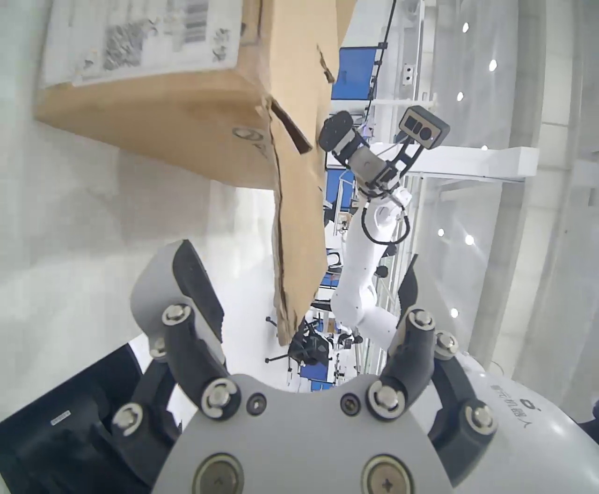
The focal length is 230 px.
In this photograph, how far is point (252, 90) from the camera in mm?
101

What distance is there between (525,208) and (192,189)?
584.6cm

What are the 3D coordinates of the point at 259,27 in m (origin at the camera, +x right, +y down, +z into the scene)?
(-0.021, -0.101, 0.097)

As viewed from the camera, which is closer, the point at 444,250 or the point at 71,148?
the point at 71,148

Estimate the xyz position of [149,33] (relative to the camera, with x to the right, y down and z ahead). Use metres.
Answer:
(-0.080, -0.110, 0.105)

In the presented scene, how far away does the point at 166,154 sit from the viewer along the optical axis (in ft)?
0.683

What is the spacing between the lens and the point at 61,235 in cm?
15.5

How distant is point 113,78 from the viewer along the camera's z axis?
0.111 metres

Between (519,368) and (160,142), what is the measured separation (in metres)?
6.579

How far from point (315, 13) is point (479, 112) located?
670.6 centimetres

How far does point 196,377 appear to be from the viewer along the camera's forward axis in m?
0.067

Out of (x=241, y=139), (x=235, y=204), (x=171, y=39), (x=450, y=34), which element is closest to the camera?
(x=171, y=39)

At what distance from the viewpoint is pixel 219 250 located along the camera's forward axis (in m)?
0.397

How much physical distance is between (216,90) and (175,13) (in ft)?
0.158

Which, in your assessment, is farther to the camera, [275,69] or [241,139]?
[241,139]

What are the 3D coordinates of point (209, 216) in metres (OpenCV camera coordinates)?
(-0.153, -0.050, 0.357)

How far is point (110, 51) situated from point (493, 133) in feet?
21.383

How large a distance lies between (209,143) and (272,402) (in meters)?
0.179

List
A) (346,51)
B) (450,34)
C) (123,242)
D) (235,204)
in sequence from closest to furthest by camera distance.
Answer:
(123,242), (235,204), (346,51), (450,34)

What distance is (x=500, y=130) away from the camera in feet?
14.418

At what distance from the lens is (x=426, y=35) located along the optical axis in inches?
189.31

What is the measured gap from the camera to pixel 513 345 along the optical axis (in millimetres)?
4364
